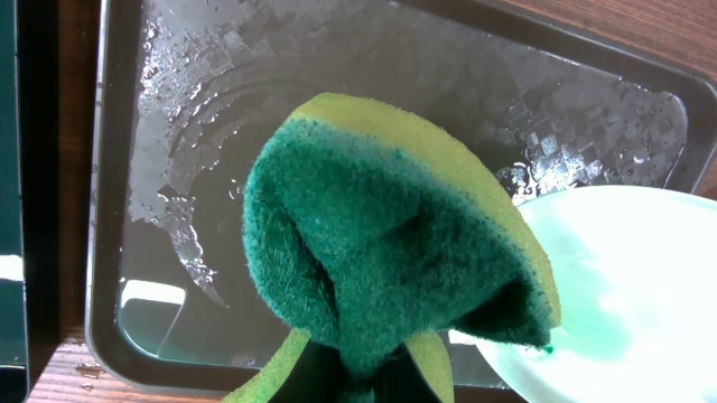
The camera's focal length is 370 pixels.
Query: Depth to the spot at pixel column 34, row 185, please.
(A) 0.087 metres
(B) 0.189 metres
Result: B
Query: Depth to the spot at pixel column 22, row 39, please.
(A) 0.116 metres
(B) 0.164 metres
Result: B
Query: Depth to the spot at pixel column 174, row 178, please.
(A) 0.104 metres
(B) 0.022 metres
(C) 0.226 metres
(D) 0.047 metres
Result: C
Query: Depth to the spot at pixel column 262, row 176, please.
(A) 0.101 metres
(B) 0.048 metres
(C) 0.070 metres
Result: C
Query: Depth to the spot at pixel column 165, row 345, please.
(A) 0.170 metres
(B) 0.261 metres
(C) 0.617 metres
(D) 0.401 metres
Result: B
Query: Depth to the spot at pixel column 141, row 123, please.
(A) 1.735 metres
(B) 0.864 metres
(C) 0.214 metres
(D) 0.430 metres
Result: C
